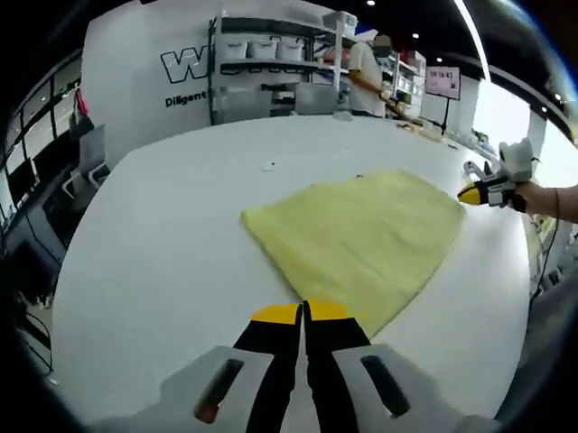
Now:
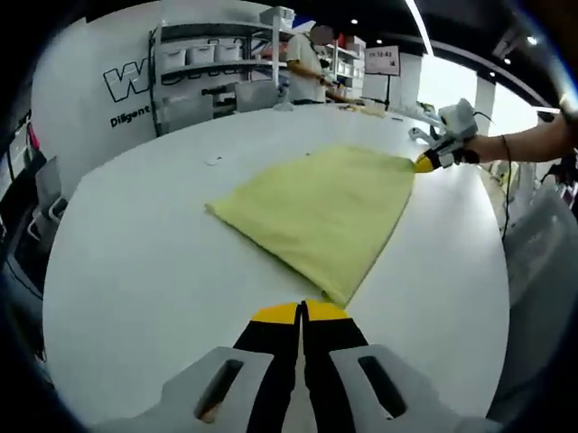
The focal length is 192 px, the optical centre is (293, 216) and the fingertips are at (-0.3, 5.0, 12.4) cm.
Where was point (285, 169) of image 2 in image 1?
[335, 189]
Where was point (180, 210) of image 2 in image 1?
[214, 213]
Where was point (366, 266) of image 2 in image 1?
[395, 309]
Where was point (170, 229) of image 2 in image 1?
[199, 232]
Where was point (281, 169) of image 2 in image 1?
[328, 187]
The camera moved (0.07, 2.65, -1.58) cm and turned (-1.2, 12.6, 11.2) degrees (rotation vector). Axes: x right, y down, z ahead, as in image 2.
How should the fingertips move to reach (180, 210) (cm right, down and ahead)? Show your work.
Same point in image 1: (214, 213)
Lens distortion: too large to triangulate
Depth: about 24.5 cm
Right of the camera: about -16.6 cm
Down from the camera: about -0.8 cm
From the fingertips = (right, down, depth) - fingertips = (-16.6, -0.8, 24.5) - (-0.3, 5.0, 12.4) = (-16.3, -5.8, 12.1) cm
Between the fingers? no
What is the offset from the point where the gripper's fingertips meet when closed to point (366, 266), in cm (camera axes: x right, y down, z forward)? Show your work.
Same point in image 1: (395, 309)
Lens distortion: too large to triangulate
Depth: about 17.5 cm
Right of the camera: about 7.1 cm
Down from the camera: about 5.0 cm
From the fingertips = (right, down, depth) - fingertips = (7.1, 5.0, 17.5) - (-0.3, 5.0, 12.4) = (7.4, 0.0, 5.1) cm
Between the fingers? no
